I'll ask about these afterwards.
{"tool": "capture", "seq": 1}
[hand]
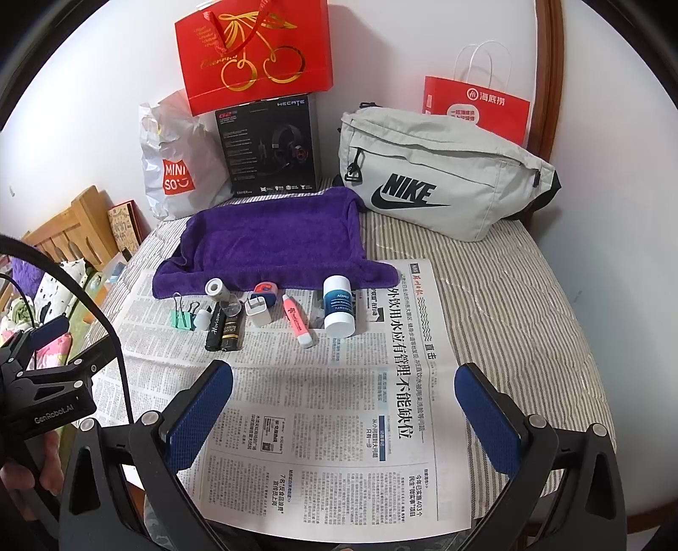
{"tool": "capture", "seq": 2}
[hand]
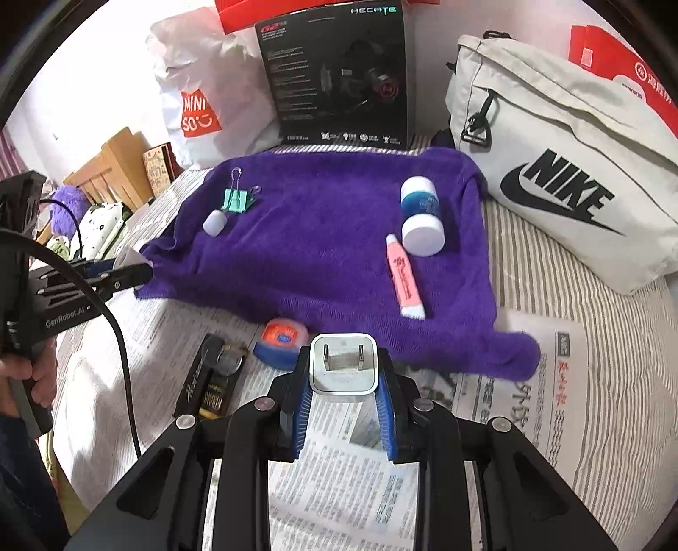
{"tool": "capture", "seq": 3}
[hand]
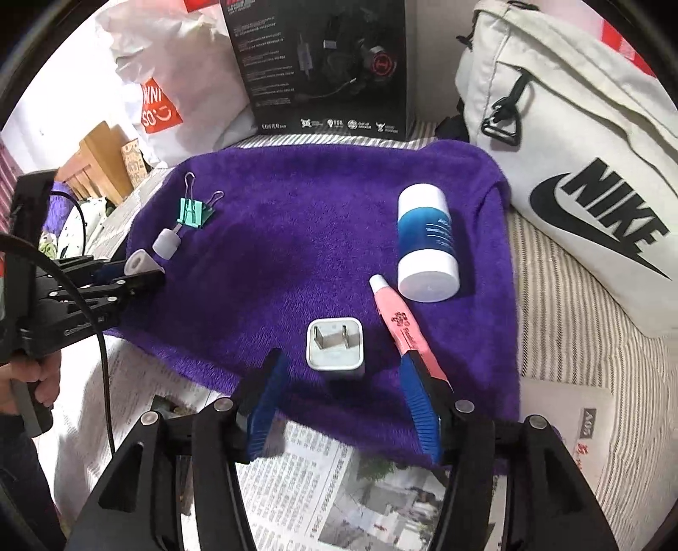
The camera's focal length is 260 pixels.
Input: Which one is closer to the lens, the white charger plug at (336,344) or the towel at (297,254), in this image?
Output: The white charger plug
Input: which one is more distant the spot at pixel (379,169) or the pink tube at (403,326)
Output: The spot at pixel (379,169)
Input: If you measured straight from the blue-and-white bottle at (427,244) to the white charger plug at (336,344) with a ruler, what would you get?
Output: ~7.3 centimeters
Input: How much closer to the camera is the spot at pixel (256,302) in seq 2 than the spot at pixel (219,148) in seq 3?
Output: 13.1 centimeters
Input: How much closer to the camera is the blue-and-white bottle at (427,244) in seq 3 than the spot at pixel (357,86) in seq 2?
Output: 13.8 centimeters
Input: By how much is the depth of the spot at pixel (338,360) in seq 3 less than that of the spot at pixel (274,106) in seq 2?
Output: 22.5 centimeters
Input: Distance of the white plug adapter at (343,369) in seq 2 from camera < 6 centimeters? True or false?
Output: False
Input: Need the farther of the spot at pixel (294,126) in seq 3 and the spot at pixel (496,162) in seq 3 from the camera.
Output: The spot at pixel (294,126) in seq 3
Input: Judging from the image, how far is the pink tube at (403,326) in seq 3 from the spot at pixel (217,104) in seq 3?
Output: ~34.9 centimeters
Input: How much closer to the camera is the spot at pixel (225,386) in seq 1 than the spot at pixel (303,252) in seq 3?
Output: 9.0 centimeters
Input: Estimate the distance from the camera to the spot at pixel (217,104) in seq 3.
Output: ~25.1 centimeters
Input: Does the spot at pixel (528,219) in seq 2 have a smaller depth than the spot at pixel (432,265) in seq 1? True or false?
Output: True
